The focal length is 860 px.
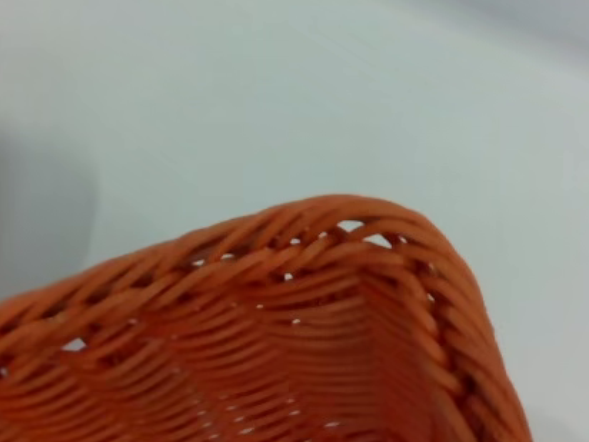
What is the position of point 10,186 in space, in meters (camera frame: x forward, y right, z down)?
(0.430, -0.140, -0.017)

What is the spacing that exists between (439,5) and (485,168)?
0.11m

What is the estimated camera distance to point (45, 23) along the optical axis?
500mm

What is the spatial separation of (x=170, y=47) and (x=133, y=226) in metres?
0.12

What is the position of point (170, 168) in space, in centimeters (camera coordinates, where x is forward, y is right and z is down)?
(43.7, -6.3, -2.7)

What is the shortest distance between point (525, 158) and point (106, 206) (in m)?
0.21

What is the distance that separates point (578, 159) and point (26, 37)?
0.31m

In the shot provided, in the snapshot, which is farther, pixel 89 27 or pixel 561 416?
pixel 89 27

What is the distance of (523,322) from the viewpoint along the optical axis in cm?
38.4

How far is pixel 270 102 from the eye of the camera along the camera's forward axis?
46.2 cm

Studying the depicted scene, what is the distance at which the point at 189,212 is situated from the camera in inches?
16.55

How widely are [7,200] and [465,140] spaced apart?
231mm

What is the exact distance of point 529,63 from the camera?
0.47 metres

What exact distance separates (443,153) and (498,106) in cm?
4.5

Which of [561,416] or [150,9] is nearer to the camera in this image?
[561,416]

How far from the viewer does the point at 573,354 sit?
0.38m

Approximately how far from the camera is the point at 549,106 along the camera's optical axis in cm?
45.7

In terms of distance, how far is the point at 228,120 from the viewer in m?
0.45

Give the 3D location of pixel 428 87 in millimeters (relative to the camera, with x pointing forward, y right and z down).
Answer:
(465, 72, -72)

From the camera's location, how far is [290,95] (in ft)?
1.52
